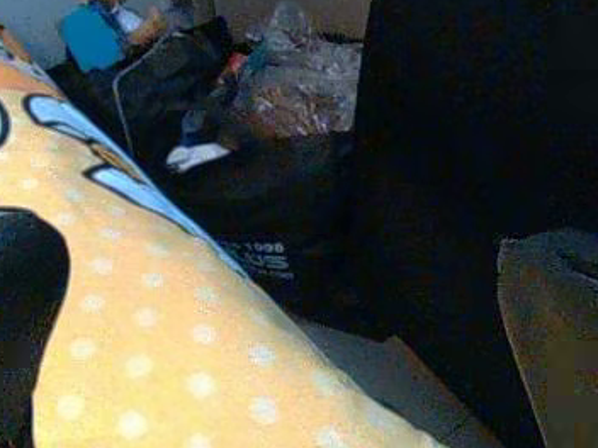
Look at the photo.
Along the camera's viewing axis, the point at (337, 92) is 100.0 cm out.
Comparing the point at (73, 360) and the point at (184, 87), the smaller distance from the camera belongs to the point at (73, 360).
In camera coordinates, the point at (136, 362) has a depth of 28.3 cm.
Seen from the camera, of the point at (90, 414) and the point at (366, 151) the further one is the point at (366, 151).
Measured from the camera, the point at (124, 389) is 27.2 cm away.
